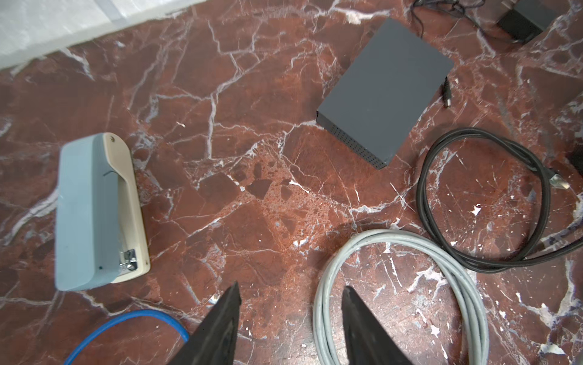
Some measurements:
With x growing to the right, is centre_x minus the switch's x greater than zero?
No
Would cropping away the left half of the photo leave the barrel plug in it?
Yes
